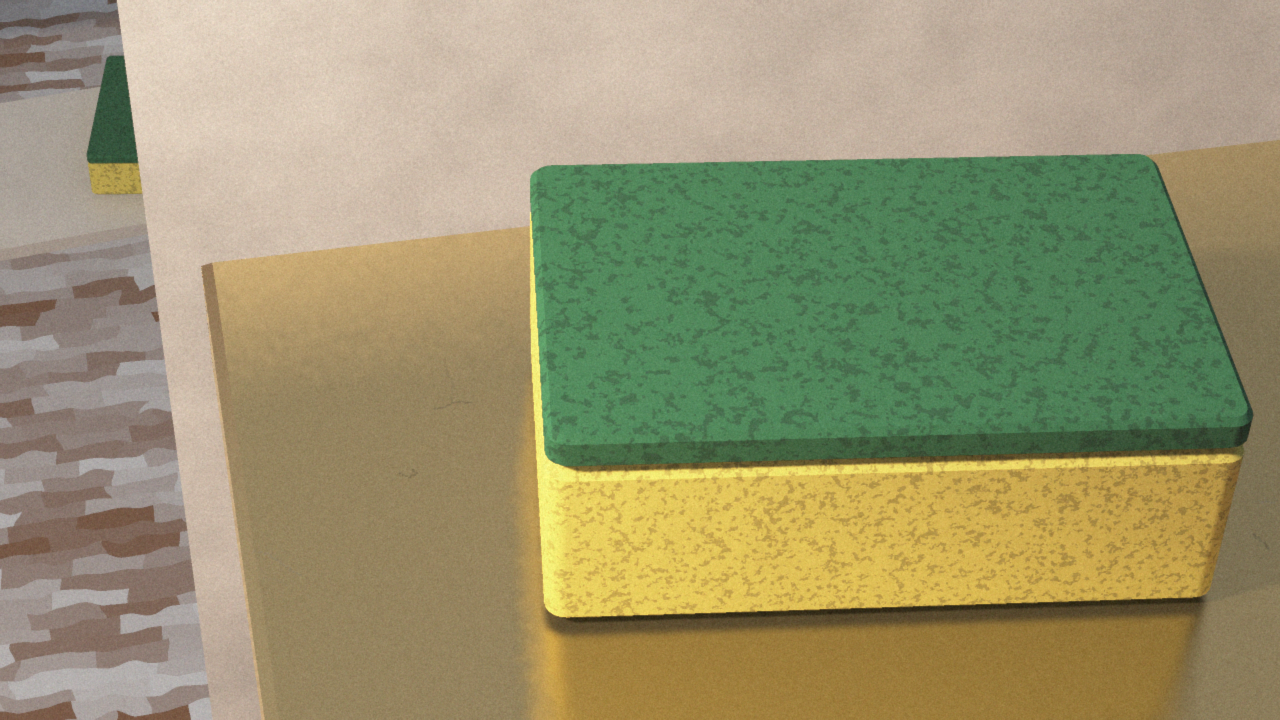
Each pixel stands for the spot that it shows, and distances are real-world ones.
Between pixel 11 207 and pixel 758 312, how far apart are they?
3.848 feet

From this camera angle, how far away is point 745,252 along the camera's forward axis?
372 millimetres

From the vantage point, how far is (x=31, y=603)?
1228mm

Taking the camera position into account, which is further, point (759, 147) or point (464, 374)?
point (759, 147)

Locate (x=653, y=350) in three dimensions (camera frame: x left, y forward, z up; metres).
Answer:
(-0.002, 0.354, 0.001)

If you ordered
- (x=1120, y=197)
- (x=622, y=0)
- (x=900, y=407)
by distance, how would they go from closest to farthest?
(x=900, y=407), (x=1120, y=197), (x=622, y=0)

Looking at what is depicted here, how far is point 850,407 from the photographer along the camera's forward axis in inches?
13.62

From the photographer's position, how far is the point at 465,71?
614 millimetres

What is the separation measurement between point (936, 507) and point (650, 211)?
66 millimetres

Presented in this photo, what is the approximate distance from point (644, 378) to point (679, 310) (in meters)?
0.016

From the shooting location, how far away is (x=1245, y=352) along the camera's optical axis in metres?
0.416

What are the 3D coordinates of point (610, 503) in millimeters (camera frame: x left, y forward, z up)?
(4, 348, -20)

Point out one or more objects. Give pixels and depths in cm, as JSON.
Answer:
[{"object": "sponge", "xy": [874, 385], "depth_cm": 35.0}]

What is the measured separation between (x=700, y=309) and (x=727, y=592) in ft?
0.138

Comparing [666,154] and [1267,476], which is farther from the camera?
[666,154]

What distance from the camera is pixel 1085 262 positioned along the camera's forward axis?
37.3cm

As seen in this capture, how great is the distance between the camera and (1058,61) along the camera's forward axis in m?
0.654

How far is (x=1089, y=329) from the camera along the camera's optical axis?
36.0 cm
